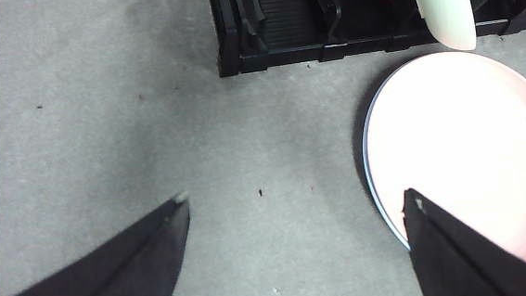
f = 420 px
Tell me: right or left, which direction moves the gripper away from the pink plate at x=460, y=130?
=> left
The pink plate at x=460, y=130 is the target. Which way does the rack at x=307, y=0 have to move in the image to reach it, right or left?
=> right
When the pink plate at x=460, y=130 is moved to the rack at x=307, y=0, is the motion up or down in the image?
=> up
